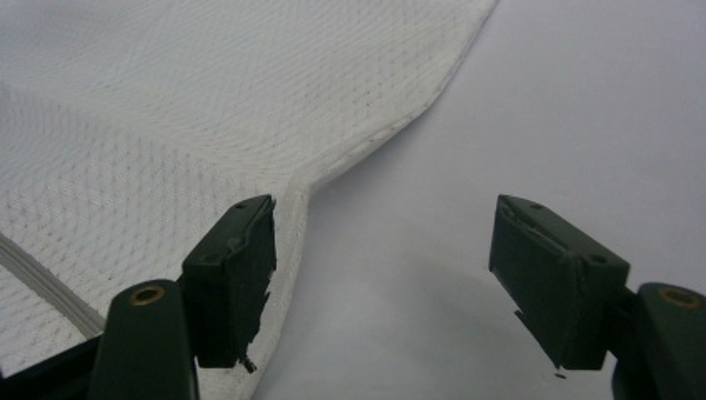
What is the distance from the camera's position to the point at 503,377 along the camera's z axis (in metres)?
0.123

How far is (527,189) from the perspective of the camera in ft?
0.510

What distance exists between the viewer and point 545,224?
0.081 m

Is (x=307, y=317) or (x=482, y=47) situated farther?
(x=482, y=47)

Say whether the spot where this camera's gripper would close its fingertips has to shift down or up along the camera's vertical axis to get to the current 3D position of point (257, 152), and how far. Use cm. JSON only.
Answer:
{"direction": "up", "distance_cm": 2.9}

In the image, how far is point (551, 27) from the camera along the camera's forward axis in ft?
0.647

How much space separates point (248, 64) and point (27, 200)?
0.433 feet

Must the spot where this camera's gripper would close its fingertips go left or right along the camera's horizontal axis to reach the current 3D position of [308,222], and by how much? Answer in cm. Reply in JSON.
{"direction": "left", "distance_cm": 2.8}

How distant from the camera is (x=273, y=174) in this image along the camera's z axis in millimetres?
164

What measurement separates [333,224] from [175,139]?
9.5 centimetres

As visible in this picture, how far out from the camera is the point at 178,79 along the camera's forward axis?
0.209 m

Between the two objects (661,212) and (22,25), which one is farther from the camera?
(22,25)

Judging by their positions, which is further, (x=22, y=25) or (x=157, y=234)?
(x=22, y=25)

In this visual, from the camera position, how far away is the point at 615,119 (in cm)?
16.7

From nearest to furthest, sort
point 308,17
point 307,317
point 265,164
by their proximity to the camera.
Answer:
point 307,317, point 265,164, point 308,17

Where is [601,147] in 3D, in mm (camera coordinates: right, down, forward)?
(112, -23, 161)

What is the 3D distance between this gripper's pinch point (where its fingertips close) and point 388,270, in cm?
4.0

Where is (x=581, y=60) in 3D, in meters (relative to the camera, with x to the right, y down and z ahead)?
(0.118, -0.071, 0.185)

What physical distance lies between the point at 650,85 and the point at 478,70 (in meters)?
0.080

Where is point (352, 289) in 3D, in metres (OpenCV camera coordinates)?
(0.000, 0.035, 0.143)

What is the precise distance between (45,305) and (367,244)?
136 mm

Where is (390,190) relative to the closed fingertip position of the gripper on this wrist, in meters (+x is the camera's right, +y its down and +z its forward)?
(0.008, -0.010, 0.050)

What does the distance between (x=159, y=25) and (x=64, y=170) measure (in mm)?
113

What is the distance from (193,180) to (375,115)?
92 millimetres

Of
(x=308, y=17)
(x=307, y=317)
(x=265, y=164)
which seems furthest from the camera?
(x=308, y=17)

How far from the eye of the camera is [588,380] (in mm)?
121

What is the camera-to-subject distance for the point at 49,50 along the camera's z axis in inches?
9.18
